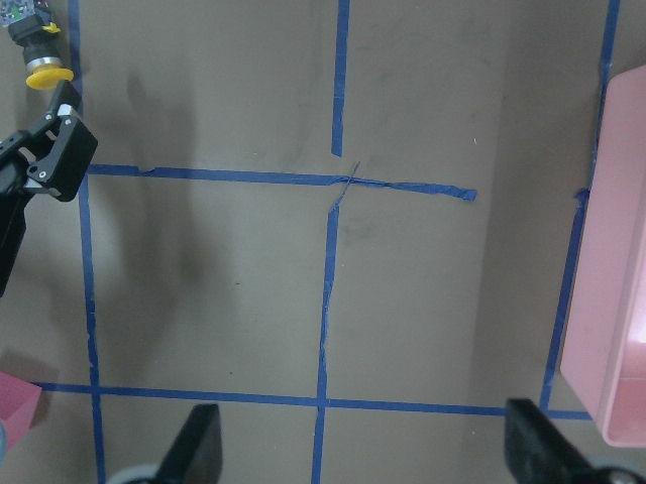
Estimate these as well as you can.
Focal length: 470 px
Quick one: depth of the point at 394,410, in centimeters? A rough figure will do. 50
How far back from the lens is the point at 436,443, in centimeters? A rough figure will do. 51
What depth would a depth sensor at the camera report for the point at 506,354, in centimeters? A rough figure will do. 48
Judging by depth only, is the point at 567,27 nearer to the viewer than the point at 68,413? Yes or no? Yes.
